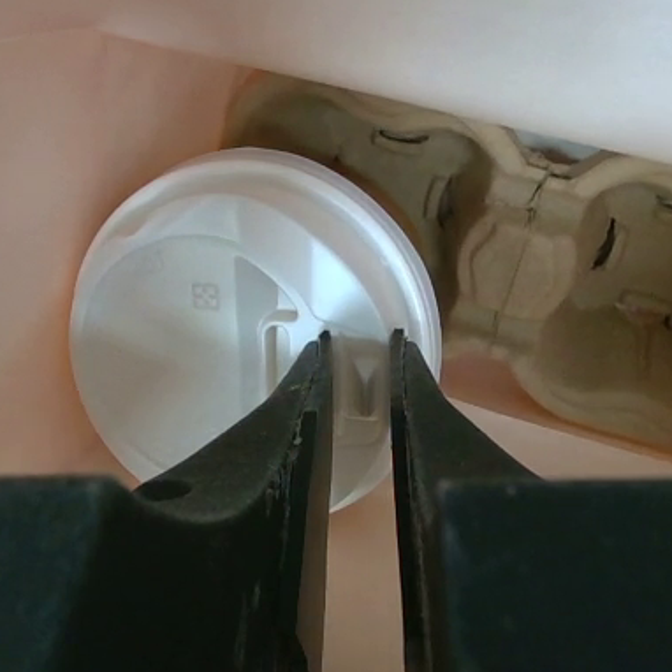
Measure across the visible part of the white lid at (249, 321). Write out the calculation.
Real size ~ 8.2 cm
Endpoints: (74, 295), (438, 349)
Size in the image = sqrt((438 - 74)**2 + (349 - 295)**2) = 368 px
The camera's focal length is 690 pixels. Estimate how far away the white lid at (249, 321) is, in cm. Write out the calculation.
Depth = focal length * real size / size in the image = 690 * 8.2 / 368 = 15.4 cm
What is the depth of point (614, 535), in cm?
3.3
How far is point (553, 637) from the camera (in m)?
0.030
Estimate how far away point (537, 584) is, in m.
0.031
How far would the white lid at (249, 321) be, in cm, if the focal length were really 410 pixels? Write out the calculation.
Depth = focal length * real size / size in the image = 410 * 8.2 / 368 = 9.1 cm
